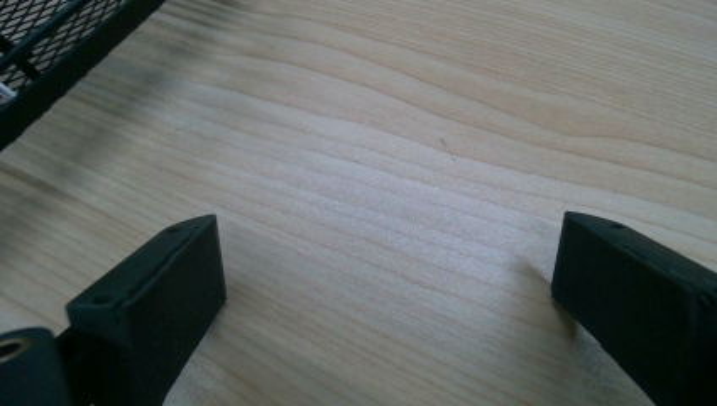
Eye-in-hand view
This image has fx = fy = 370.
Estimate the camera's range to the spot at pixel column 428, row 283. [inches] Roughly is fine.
4 in

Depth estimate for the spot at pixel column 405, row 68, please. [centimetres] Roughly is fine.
14 cm

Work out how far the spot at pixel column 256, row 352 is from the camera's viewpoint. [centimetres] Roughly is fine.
9 cm

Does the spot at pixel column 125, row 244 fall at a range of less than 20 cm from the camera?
yes

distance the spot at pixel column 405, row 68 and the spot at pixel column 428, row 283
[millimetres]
83 mm

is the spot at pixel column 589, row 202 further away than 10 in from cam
no

